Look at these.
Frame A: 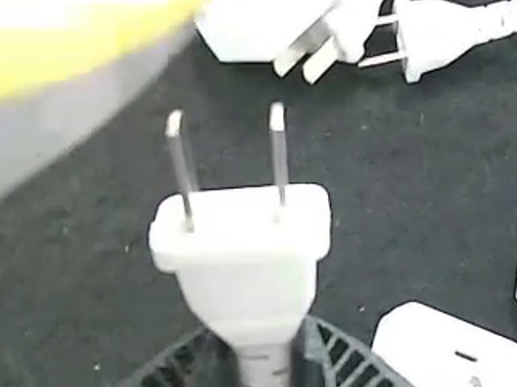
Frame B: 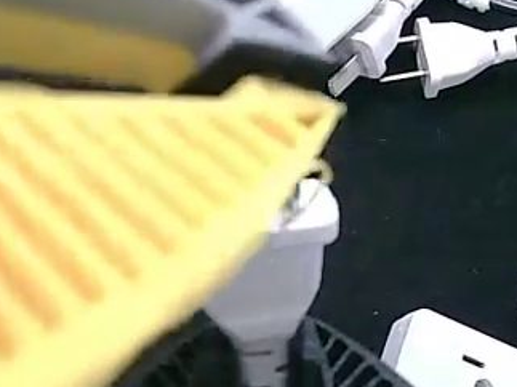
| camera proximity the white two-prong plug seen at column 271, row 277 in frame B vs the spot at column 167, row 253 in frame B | The spot at column 167, row 253 in frame B |
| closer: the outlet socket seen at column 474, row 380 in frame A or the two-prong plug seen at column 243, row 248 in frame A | The two-prong plug |
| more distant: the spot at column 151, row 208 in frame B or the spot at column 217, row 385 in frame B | The spot at column 217, row 385 in frame B |
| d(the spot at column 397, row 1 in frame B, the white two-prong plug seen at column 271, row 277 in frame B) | 145mm |
